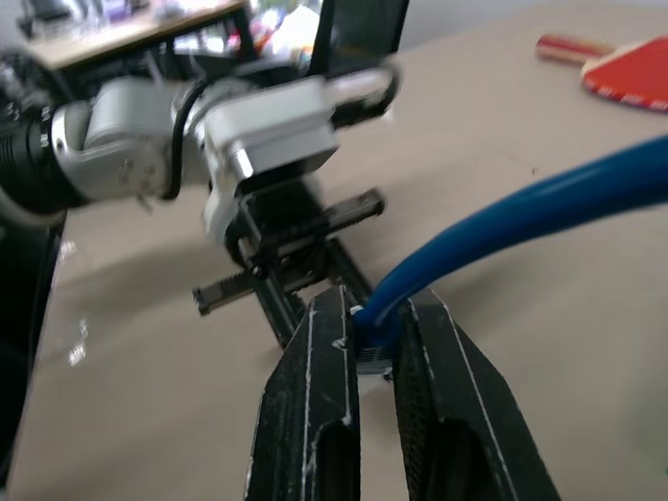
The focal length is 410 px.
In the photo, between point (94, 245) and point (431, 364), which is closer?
point (431, 364)

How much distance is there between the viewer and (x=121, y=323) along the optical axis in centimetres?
28.7

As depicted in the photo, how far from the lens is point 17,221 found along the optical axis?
0.899ft

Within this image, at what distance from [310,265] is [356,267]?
0.95 inches

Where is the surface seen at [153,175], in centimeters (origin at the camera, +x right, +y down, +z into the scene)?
(-10.5, -4.5, 24.8)

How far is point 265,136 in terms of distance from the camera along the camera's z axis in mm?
162

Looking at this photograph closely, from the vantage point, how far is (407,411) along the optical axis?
0.07m

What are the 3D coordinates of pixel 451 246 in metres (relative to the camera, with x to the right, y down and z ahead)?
(0.018, 0.000, 0.060)

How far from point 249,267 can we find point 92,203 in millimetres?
142

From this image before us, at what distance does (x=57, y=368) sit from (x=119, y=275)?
3.47 inches

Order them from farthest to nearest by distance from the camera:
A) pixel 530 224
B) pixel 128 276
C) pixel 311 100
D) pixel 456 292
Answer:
pixel 128 276
pixel 456 292
pixel 311 100
pixel 530 224

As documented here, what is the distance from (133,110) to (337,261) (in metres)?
0.15

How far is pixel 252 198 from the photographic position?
0.600 feet

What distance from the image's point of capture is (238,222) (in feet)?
0.65

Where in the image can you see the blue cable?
(522,209)

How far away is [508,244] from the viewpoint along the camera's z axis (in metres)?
0.06

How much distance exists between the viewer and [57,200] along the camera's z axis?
257mm

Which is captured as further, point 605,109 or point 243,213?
point 605,109
